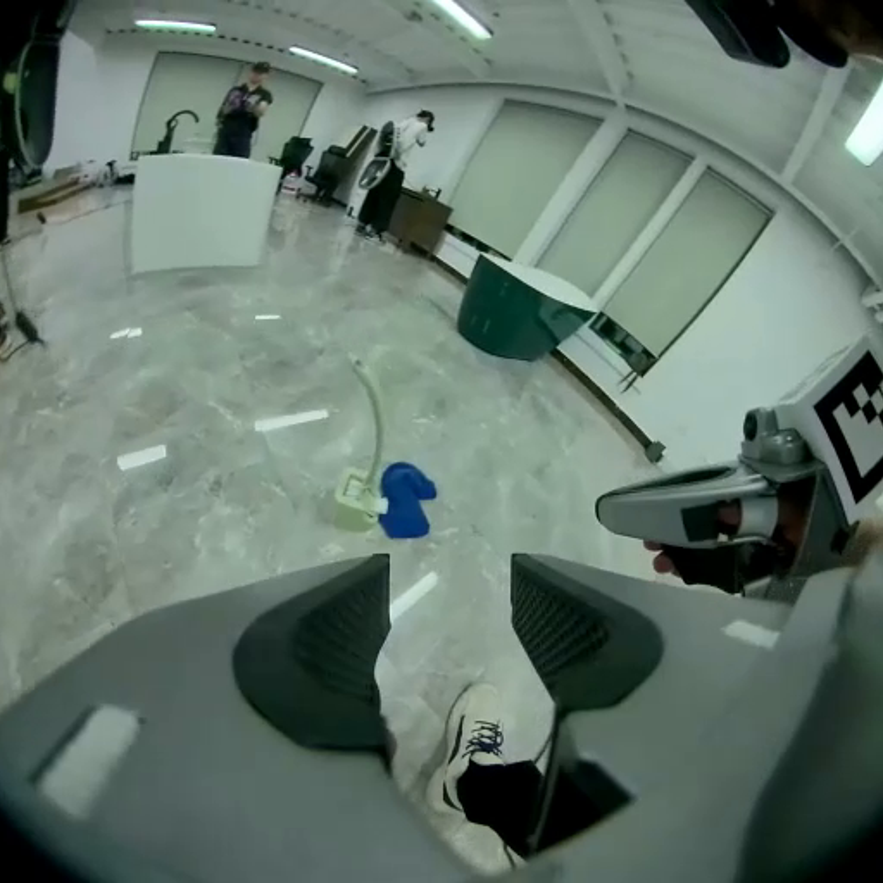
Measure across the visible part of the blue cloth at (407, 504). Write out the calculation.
Real size ≈ 18.3 cm
Edge pixels: (406, 537), (409, 465)
Apparent size = √((409 - 406)² + (537 - 465)²) = 72 px
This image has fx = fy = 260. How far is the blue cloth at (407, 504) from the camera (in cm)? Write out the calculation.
Depth = focal length × real size / apparent size = 260 × 18.3 / 72 = 66.1 cm
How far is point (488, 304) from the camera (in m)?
1.450
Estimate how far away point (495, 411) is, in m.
1.225
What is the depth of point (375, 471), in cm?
48.9
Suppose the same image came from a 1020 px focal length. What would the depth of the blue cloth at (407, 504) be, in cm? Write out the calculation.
Depth = focal length × real size / apparent size = 1020 × 18.3 / 72 = 259.2 cm
